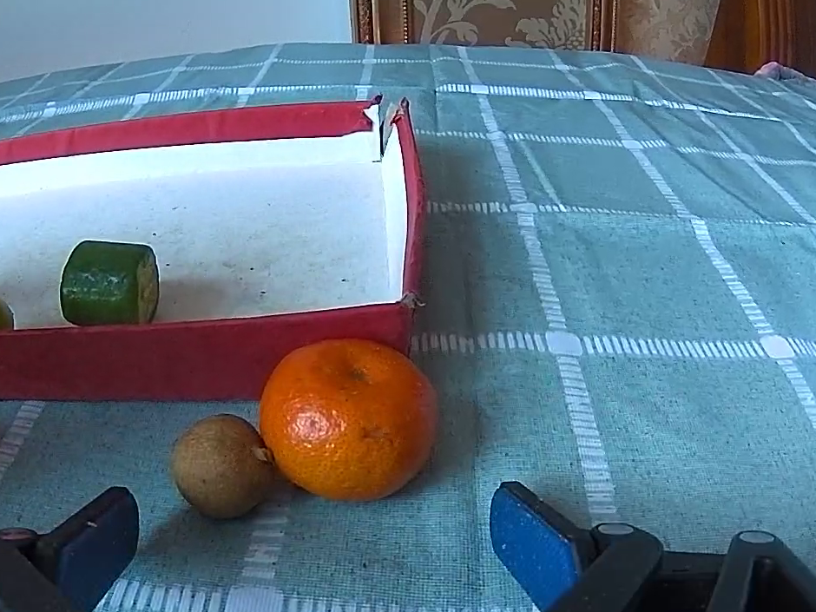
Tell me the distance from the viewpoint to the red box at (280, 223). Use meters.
0.285 meters from the camera.

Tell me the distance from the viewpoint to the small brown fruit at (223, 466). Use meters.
0.152 meters from the camera.

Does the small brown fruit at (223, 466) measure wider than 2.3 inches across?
no

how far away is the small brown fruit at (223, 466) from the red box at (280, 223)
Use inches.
I get 6.2 inches.

